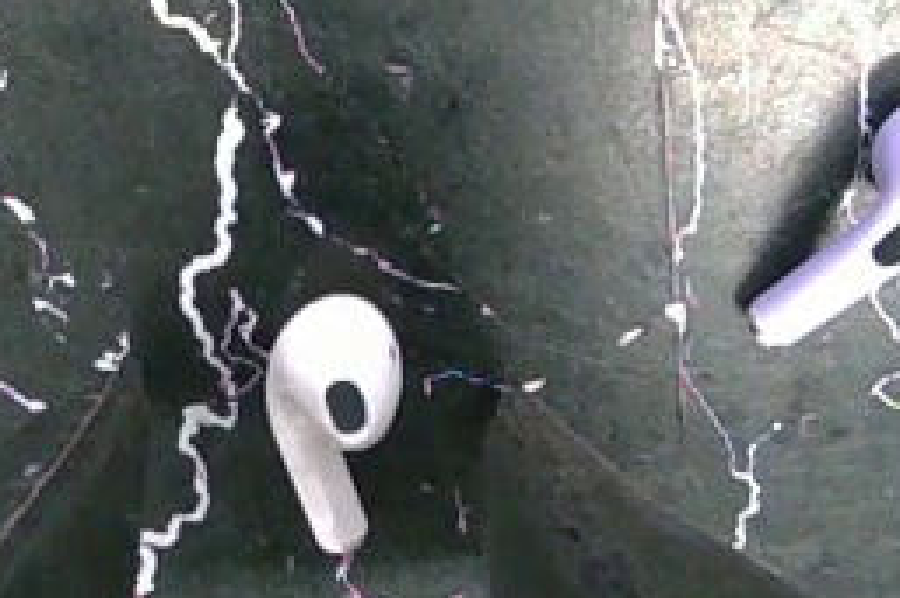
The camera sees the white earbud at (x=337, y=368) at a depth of 150 mm.
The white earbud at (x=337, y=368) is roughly 13 mm across.
